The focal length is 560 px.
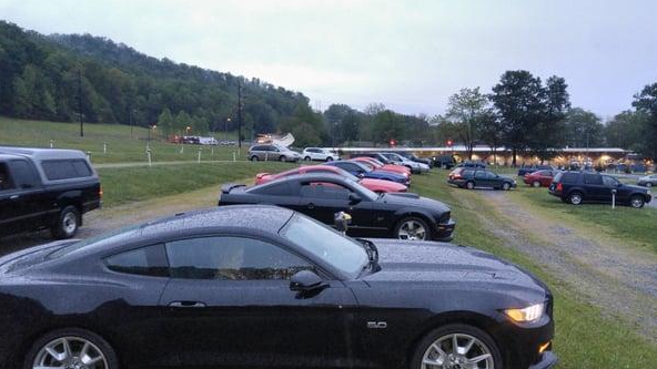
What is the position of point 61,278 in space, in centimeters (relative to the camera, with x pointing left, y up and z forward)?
(204, -72, 430)

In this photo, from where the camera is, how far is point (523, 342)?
423cm

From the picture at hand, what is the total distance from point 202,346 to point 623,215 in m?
24.4

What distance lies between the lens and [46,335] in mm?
4219

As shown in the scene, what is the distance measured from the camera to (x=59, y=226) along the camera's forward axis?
10.8 m

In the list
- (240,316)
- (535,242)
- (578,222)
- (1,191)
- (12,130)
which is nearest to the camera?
(240,316)

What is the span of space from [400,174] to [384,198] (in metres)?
16.2

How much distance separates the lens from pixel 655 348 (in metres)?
6.71

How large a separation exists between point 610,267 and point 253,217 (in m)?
11.5

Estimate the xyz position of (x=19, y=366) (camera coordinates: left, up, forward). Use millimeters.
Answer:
(2327, -1370, 4239)

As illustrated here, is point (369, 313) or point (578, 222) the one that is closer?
point (369, 313)

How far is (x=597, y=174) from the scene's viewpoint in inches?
1162

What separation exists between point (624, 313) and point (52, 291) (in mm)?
8351

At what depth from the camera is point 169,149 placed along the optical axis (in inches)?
2473

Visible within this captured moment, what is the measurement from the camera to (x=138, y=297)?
13.8 ft

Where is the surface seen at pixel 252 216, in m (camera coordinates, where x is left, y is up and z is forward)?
(0.66, -0.28, 4.85)

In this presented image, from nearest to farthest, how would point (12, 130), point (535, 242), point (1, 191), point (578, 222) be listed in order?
point (1, 191) < point (535, 242) < point (578, 222) < point (12, 130)

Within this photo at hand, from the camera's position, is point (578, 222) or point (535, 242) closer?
point (535, 242)

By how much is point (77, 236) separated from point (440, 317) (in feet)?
30.5

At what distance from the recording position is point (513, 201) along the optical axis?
1266 inches

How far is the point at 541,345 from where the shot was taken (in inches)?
169

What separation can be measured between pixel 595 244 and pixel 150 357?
1597 cm

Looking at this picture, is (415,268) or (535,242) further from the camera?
(535,242)
